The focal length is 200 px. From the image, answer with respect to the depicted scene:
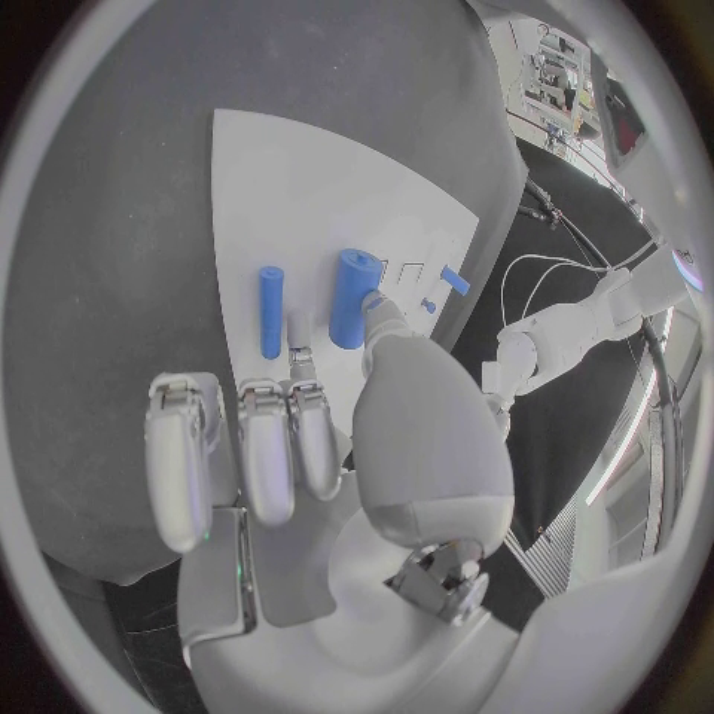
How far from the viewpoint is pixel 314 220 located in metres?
0.114

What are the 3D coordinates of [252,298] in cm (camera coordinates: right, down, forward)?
(-6.0, -2.8, 11.3)

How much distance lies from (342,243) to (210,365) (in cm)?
11.7

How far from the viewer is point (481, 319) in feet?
2.443

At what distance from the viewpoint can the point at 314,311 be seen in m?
0.154

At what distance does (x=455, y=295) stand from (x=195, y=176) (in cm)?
46.9

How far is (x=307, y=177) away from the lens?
95mm

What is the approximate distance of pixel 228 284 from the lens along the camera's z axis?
0.098m

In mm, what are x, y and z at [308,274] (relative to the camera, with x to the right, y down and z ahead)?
(-29, -45, 132)

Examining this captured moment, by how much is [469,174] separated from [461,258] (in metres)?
0.129

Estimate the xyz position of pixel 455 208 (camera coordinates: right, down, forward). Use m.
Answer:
(0.138, -0.154, 0.214)

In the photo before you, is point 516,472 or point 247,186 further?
point 516,472

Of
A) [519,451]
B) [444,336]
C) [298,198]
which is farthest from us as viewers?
[519,451]

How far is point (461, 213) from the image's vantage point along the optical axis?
230mm

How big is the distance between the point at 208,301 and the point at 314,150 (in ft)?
0.300

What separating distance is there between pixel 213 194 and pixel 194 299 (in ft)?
0.159

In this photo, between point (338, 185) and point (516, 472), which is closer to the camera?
point (338, 185)

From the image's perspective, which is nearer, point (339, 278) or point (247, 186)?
point (247, 186)

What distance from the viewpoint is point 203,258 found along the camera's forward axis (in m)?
0.084

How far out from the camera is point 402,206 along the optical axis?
0.154m

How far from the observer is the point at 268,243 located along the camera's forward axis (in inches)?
4.01

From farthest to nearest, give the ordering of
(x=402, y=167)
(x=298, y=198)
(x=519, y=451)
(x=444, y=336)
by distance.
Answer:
1. (x=519, y=451)
2. (x=444, y=336)
3. (x=402, y=167)
4. (x=298, y=198)

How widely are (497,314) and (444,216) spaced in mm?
699
